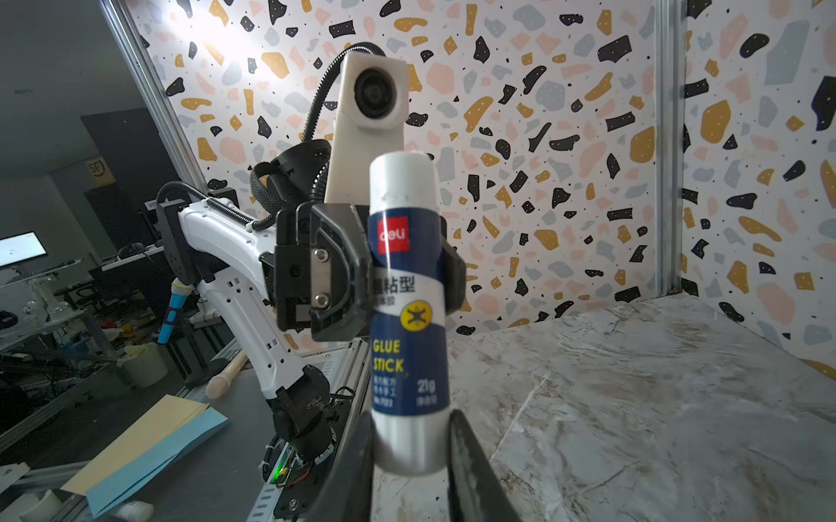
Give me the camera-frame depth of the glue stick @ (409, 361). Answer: roughly 8 centimetres
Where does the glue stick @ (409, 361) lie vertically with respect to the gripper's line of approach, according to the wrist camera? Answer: up by 3 centimetres
